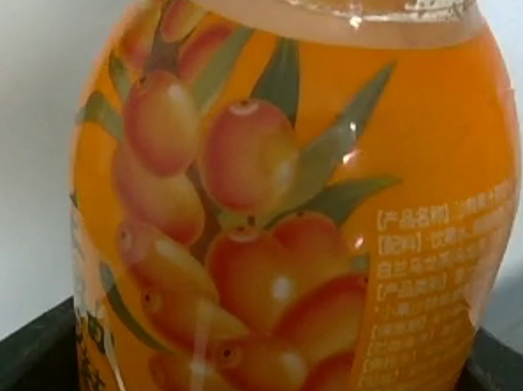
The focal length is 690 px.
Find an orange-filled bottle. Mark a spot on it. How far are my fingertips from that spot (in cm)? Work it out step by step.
Where the fingertips would meet: pixel (255, 305), depth ≈ 14.9 cm
Orange-filled bottle: pixel (300, 157), depth ≈ 7.6 cm
Ahead = object depth − fingertip depth = 7.6 − 14.9 = -7.3 cm
Right of the fingertips ≈ 0.8 cm
Down from the fingertips ≈ -2.4 cm
Distance = √(ahead² + right² + down²) = √((-7.3)² + 0.8² + (-2.4)²) = 7.7 cm
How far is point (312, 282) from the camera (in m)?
0.08
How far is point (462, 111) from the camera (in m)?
0.08
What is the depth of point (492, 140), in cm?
8.7
